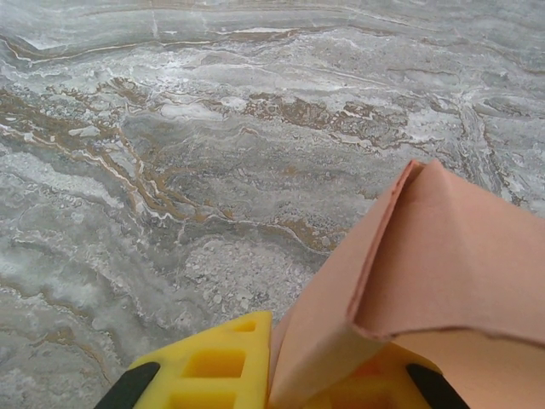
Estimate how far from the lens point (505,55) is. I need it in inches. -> around 12.9 inches
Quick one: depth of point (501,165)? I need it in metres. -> around 0.240 metres
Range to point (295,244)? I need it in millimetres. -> around 179 millimetres
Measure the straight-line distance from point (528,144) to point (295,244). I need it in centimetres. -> around 21.5 centimetres
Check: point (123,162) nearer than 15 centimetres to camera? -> no
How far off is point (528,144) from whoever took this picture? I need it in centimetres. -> around 25.9 centimetres
